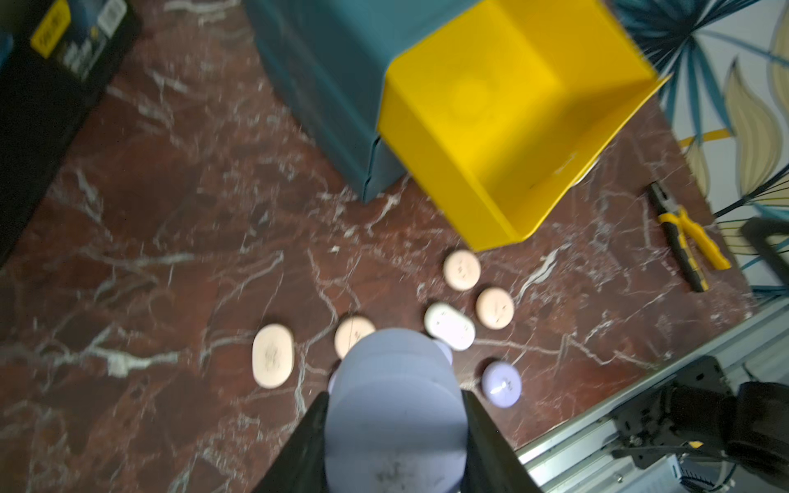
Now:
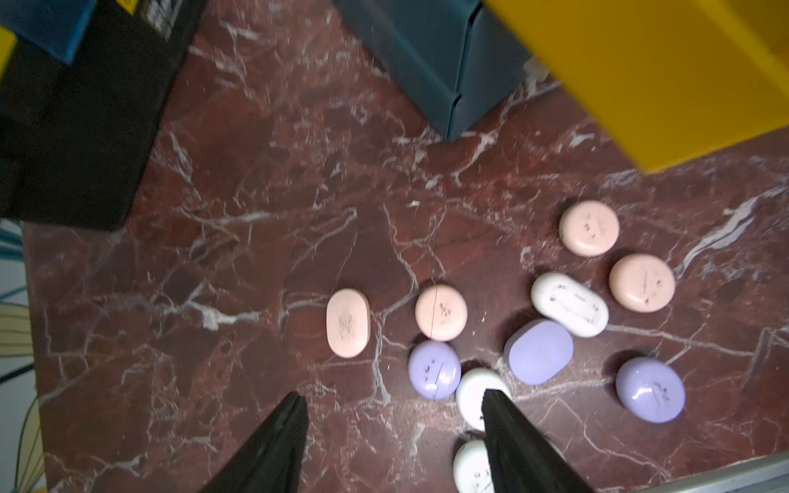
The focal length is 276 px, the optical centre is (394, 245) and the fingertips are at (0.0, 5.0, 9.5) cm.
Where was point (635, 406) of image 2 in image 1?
[493, 397]
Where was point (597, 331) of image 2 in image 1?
[468, 345]
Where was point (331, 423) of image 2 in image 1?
[253, 453]
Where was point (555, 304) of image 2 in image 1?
[439, 326]
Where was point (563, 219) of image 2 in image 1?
[445, 263]
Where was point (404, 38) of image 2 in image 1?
[327, 126]
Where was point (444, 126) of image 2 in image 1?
[360, 192]
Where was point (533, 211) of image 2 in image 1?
[425, 256]
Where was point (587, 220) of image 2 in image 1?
[460, 264]
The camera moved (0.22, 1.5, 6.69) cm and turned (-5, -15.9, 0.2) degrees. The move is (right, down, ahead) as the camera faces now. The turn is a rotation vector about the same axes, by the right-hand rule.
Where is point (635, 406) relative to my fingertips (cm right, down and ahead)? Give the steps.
Same point in image 1: (493, 397)
Lens distortion: small
With the camera's turn undone = (493, 397) rotated by (5, 15.9, -0.2) degrees = (585, 387)
Disparity in x = 585 - 635 = -50 px
Pixels from centre = 585 - 394 = 191 px
Depth = (focal length · move right - pixels from centre · move ahead) / disparity = (276 · 0.22 - 191 · 6.69) / (-50) = (60.72 - 1277.79) / (-50) = -1217.07 / (-50) = 24.3 cm
Right of the camera ≈ 21.4 cm
Down from the camera ≈ 13.3 cm
Offset = (right, down, depth) - fingertips = (21.4, 13.3, 24.3) - (0.0, 5.0, 9.5) = (21.4, 8.3, 14.8) cm
Between the fingers? no
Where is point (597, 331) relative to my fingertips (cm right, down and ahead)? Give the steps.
Same point in image 1: (468, 345)
Lens distortion: small
With the camera's turn undone = (468, 345) rotated by (5, 15.9, -0.2) degrees = (556, 328)
Disparity in x = 556 - 597 = -41 px
Pixels from centre = 556 - 394 = 162 px
Depth = (focal length · move right - pixels from centre · move ahead) / disparity = (276 · 0.22 - 162 · 6.69) / (-41) = (60.72 - 1083.78) / (-41) = -1023.06 / (-41) = 25.0 cm
Right of the camera ≈ 18.5 cm
Down from the camera ≈ 7.3 cm
Offset = (right, down, depth) - fingertips = (18.5, 7.3, 25.0) - (0.0, 5.0, 9.5) = (18.5, 2.3, 15.5) cm
Between the fingers? no
